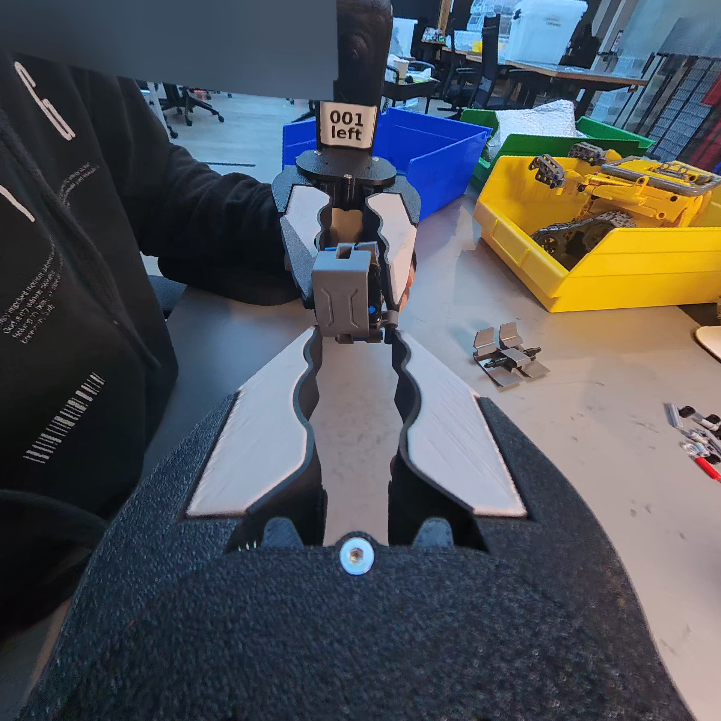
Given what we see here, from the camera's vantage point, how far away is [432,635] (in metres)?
0.043

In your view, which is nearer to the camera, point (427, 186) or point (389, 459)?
point (389, 459)

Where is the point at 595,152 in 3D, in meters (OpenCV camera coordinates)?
(0.306, -0.271, 0.394)

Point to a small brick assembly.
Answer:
(341,298)

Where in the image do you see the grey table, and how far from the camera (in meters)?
(585, 370), 0.284 meters

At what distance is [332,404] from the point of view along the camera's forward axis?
241 mm

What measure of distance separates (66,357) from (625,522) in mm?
342

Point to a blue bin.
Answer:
(437,156)

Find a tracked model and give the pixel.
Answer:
[596,232]

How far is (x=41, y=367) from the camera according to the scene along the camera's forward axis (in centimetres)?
14.6

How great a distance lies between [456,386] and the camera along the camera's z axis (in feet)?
0.319

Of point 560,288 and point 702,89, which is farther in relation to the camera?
point 702,89

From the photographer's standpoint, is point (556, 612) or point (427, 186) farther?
point (427, 186)

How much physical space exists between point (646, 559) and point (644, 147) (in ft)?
2.319

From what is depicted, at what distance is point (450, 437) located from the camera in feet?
0.260

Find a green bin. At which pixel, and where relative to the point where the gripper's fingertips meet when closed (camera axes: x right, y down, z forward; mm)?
(546, 144), offset (318, -355, 364)

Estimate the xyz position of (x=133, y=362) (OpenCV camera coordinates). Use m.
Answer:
(-0.152, 0.001, 0.203)

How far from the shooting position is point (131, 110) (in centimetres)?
26.2

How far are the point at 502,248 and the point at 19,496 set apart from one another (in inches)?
18.01

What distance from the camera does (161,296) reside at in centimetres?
34.6

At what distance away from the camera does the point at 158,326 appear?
0.241m

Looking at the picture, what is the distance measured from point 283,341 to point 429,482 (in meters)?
0.239
